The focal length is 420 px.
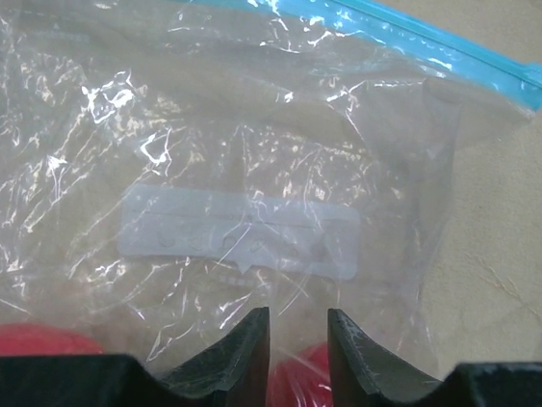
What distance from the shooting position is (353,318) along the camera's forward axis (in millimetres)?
220

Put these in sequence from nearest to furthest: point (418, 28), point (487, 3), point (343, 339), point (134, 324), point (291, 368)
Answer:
point (343, 339) < point (418, 28) < point (291, 368) < point (134, 324) < point (487, 3)

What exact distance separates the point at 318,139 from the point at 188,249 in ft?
0.29

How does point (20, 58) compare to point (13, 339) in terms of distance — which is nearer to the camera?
point (13, 339)

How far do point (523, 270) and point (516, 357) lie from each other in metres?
0.05

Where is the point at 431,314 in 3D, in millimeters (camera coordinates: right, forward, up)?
(89, 223, -62)

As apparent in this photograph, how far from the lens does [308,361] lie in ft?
0.60

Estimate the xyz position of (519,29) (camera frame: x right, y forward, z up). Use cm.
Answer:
(14.9, 23.9, 10.4)

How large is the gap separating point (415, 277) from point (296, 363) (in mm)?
86

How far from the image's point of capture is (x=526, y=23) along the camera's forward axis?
0.784ft

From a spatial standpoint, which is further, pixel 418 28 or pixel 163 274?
pixel 163 274

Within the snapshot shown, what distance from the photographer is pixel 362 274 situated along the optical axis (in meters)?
0.22

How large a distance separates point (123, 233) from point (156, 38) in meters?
0.10

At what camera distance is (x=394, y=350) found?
0.22 meters

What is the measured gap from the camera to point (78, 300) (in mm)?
214

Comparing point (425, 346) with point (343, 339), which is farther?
point (425, 346)

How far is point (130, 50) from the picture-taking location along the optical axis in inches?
8.86

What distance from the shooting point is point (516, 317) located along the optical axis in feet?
0.74

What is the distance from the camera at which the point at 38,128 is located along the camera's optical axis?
22.0cm

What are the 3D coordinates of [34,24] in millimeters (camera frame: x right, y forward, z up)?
(-121, 224, 91)

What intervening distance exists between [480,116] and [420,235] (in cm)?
7.9

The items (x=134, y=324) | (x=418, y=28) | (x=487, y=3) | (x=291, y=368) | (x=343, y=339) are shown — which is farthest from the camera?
(x=487, y=3)

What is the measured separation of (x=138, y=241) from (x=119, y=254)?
0.01 m
